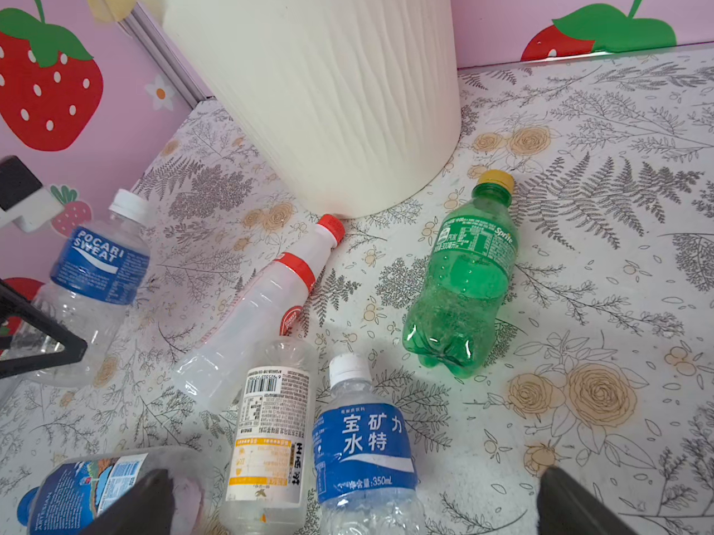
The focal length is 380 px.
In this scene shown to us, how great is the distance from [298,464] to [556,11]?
1.631 ft

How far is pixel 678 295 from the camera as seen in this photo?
0.26 metres

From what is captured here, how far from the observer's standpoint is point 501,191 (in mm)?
309

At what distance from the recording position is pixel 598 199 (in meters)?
0.32

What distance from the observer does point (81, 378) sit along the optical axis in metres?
0.31

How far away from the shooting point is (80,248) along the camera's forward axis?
11.58 inches

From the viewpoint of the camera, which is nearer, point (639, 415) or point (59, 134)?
point (639, 415)

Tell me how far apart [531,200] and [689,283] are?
0.419ft

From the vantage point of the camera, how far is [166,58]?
734mm

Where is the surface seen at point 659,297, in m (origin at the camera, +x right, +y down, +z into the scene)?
(0.208, 0.020, 0.259)

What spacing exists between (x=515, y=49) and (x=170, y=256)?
50.9cm

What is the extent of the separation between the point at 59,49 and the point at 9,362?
1.877ft

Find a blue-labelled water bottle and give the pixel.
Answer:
[365, 455]

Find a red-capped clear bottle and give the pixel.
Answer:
(268, 293)

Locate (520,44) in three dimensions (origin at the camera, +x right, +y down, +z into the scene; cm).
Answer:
(19.8, -25.2, 46.2)

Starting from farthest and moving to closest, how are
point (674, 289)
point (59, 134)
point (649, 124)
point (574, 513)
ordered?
point (59, 134), point (649, 124), point (674, 289), point (574, 513)

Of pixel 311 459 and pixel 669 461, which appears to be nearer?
pixel 669 461

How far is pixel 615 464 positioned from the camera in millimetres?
220

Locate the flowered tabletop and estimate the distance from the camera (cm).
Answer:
(694, 299), 25.1 cm

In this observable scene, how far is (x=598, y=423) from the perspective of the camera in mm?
234

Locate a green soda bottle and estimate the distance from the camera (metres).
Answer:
(463, 288), 0.255 metres
